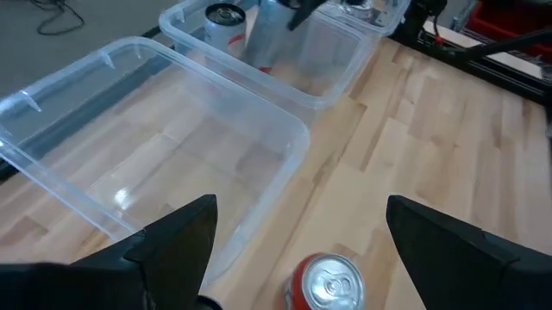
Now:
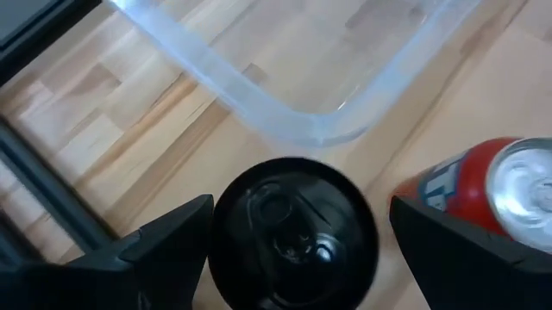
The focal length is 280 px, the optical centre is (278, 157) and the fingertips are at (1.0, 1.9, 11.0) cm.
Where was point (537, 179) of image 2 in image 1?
[328, 278]
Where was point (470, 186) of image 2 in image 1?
[296, 287]
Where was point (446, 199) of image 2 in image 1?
[290, 296]
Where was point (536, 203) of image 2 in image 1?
[328, 292]
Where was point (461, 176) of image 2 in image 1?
[293, 281]
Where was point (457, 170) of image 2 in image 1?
[292, 278]
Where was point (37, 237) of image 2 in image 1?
out of view
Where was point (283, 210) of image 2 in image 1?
out of view
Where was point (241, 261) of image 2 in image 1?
out of view
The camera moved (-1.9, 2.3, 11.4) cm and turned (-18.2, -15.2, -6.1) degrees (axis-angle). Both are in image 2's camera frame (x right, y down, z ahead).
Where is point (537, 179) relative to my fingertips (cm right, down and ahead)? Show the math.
Same point in image 1: (328, 278)
Lens distortion: small
Without the rotation = (328, 278) rotated by (18.2, 15.2, 6.1) degrees = (394, 196)
Shift in x = 394 - 537 = -143 px
Pixels from centre = 394 - 278 = 116 px
Depth = (focal length · move right - pixels from centre · move ahead) / shift = (280 · (-1.9) - 116 · 11.4) / (-143) = (-532 - 1322.4) / (-143) = -1854.4 / (-143) = 13.0 cm
Right of the camera ≈ 12.2 cm
Down from the camera ≈ 1.0 cm
From the fingertips = (right, down, depth) - fingertips = (12.2, 1.0, 13.0) - (1.0, 1.9, 11.0) = (11.2, -0.9, 2.0) cm
If I closed now, would that point be between the fingertips? no
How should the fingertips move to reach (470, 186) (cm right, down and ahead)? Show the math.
Same point in image 1: (296, 287)
Lens distortion: small
Without the rotation = (296, 287) rotated by (18.2, 15.2, 6.1) degrees = (360, 198)
Shift in x = 360 - 470 = -110 px
Pixels from centre = 360 - 278 = 82 px
Depth = (focal length · move right - pixels from centre · move ahead) / shift = (280 · (-1.9) - 82 · 11.4) / (-110) = (-532 - 934.8) / (-110) = -1466.8 / (-110) = 13.3 cm
Right of the camera = (x - centre x) · depth / focal length = (470 - 278) · 13.3 / 280 = 9.1 cm
Down from the camera = (y - centre y) · depth / focal length = (186 - 157) · 13.3 / 280 = 1.4 cm
From the fingertips = (right, down, depth) - fingertips = (9.1, 1.4, 13.3) - (1.0, 1.9, 11.0) = (8.1, -0.5, 2.3) cm
If I closed now, would that point be between the fingertips? no
